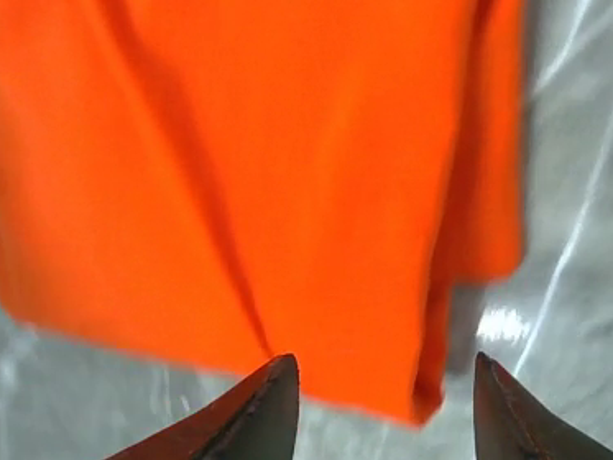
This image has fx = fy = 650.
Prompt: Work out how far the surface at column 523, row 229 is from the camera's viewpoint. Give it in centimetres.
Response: The depth is 22.4 centimetres.

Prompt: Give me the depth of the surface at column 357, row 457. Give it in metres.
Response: Roughly 0.279 metres from the viewpoint.

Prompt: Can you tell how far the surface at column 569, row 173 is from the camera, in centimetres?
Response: Roughly 21.3 centimetres.

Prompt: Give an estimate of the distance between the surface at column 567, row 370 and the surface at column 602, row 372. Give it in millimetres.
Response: They're about 12 millimetres apart.

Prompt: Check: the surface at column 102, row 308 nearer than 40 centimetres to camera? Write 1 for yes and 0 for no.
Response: 1

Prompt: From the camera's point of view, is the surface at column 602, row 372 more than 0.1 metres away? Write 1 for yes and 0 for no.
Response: 1

